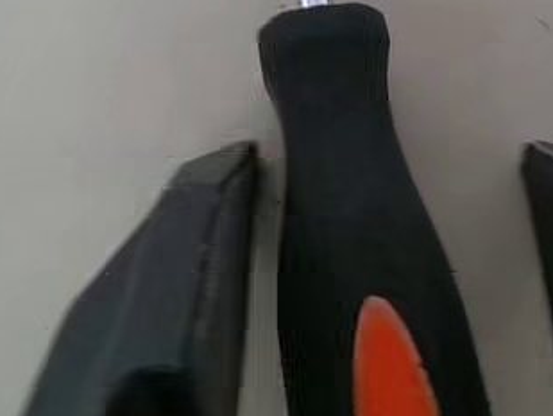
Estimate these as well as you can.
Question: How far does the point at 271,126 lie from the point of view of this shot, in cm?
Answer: It's about 10.4 cm away.

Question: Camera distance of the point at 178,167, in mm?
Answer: Around 105 mm.

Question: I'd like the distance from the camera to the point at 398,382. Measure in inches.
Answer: About 3.1 in from the camera.

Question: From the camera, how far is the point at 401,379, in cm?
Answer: Around 8.0 cm.

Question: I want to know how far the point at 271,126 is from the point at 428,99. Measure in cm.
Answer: About 2.3 cm apart.

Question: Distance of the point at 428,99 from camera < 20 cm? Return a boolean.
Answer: True

